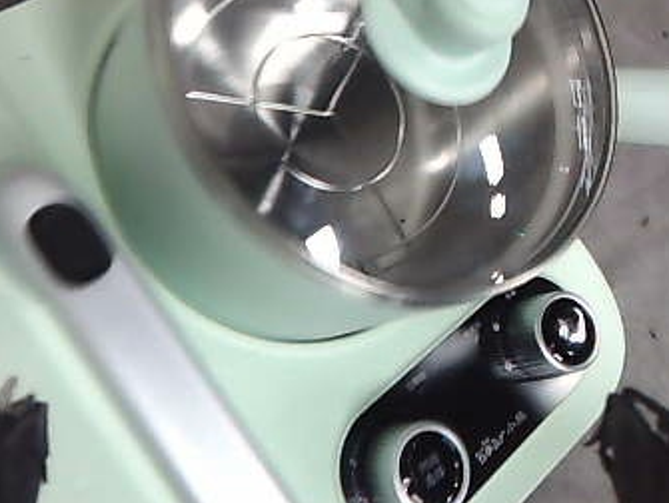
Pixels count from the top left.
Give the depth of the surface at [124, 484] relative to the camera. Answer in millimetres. Estimated at 264 mm.
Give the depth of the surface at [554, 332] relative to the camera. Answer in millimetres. Estimated at 362 mm.
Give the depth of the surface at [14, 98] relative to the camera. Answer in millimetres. Estimated at 308 mm.
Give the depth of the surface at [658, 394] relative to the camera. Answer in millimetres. Estimated at 476 mm.
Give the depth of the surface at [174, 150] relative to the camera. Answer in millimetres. Estimated at 249 mm.
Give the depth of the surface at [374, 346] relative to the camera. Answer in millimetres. Estimated at 346 mm.
